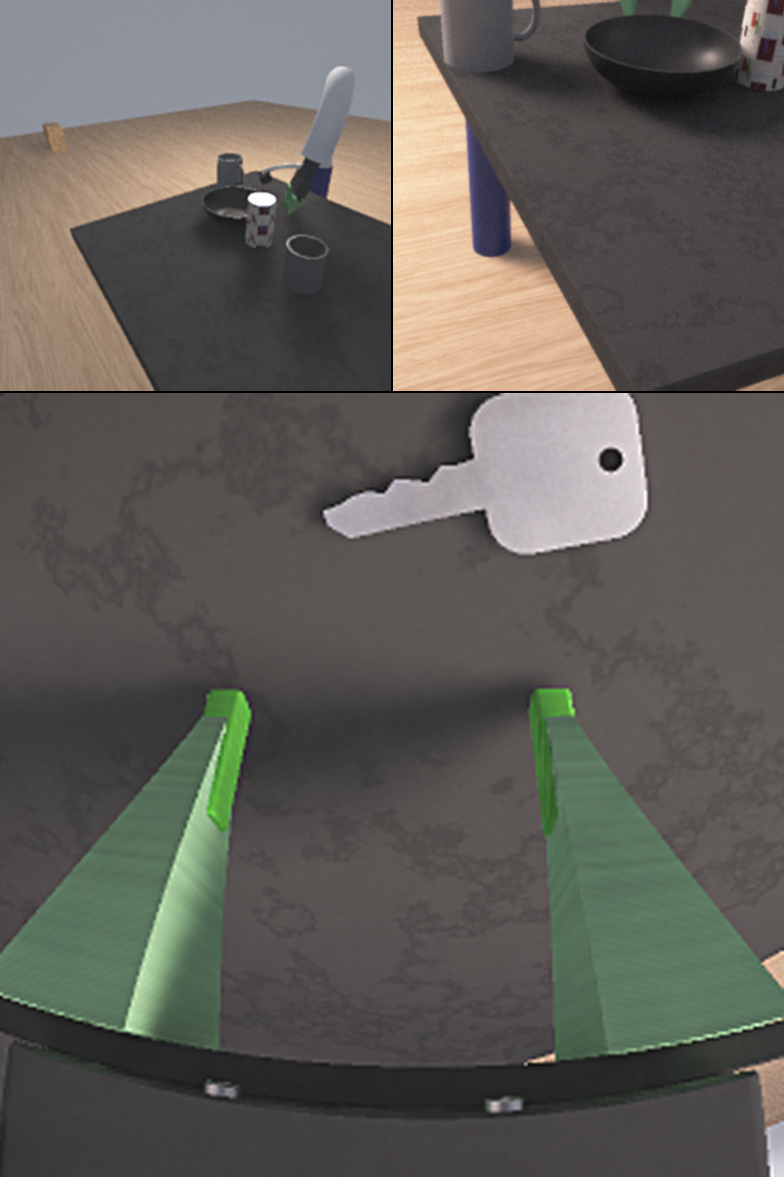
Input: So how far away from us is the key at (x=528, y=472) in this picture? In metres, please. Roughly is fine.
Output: 0.08 m.
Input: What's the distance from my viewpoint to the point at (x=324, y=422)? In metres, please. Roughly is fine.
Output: 0.08 m.
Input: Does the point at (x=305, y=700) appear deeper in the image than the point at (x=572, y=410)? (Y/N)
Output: Y.
